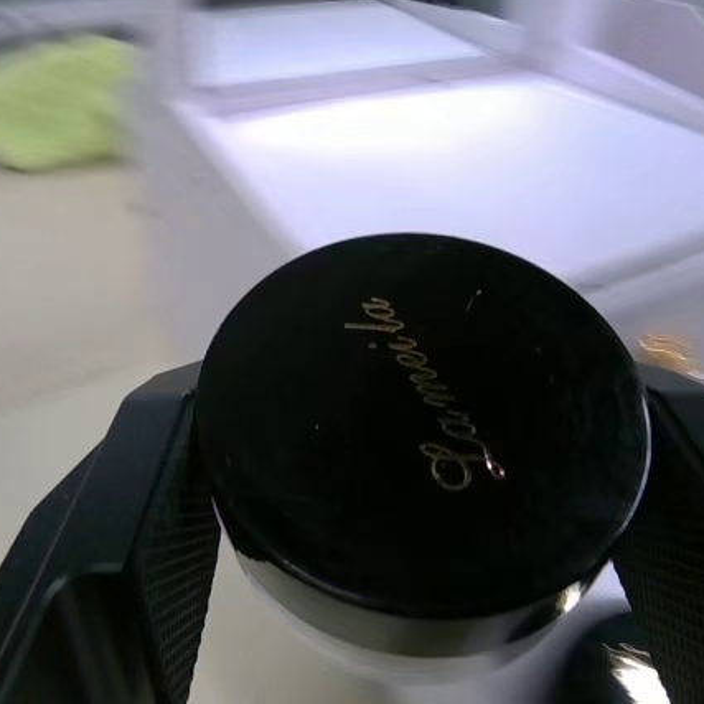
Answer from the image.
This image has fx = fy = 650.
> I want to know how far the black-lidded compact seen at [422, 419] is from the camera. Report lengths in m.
0.070 m.
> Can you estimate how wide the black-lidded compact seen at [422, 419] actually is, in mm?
47 mm.
